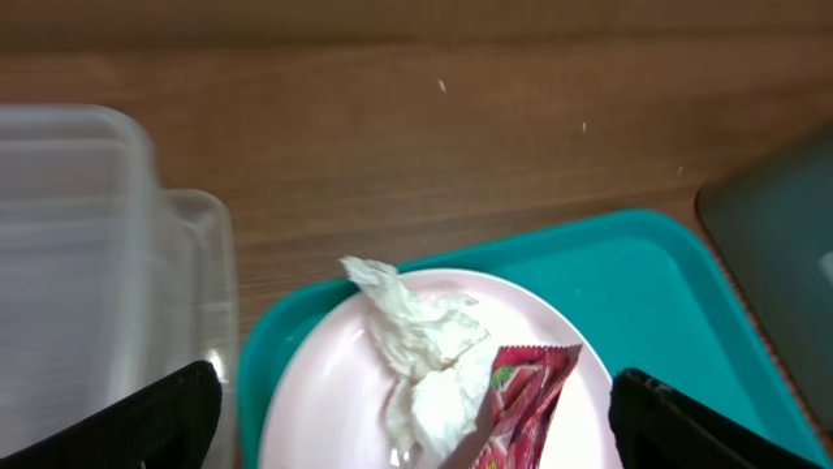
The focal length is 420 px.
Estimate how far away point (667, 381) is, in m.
0.259
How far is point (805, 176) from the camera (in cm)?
24.3
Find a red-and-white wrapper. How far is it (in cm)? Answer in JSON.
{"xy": [530, 369], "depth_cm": 22.3}
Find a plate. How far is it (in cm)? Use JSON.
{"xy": [322, 427], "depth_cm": 21.8}
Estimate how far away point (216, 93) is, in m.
0.305
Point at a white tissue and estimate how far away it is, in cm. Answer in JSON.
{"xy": [437, 347], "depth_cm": 22.7}
